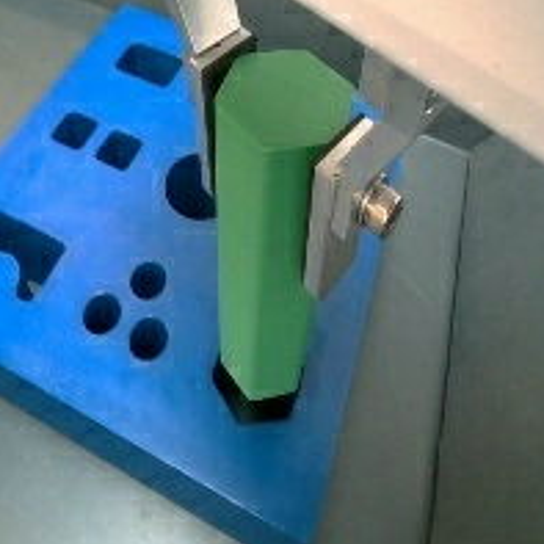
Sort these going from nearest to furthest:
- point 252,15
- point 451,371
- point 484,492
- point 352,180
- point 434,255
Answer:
1. point 352,180
2. point 484,492
3. point 451,371
4. point 434,255
5. point 252,15

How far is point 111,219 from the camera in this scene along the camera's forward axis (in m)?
0.239

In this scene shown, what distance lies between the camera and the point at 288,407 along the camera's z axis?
0.666 ft

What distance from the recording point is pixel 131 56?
1.053 feet

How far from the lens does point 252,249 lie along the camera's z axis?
5.32 inches

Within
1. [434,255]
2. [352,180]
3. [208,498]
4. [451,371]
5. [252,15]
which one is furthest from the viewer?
[252,15]

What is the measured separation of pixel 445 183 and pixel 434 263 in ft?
0.217

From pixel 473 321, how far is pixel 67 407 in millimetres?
233

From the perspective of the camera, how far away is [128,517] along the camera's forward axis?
214 mm

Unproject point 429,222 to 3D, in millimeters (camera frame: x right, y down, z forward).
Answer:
(118, -28, 329)

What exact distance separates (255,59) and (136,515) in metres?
0.177

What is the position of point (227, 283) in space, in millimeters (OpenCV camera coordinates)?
(-16, 3, 157)

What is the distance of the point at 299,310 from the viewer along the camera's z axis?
0.156 meters

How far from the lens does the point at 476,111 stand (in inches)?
2.76

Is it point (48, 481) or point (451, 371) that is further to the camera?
point (451, 371)

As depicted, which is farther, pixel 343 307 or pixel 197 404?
pixel 343 307

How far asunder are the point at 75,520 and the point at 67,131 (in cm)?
18.2

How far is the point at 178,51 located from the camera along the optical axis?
317 millimetres

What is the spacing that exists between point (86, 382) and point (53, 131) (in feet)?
0.457

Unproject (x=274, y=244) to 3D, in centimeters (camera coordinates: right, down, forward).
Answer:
(0.1, -0.6, 13.3)

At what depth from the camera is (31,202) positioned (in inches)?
9.43

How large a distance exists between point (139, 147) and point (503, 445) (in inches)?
9.55

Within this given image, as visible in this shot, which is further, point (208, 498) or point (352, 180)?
point (208, 498)
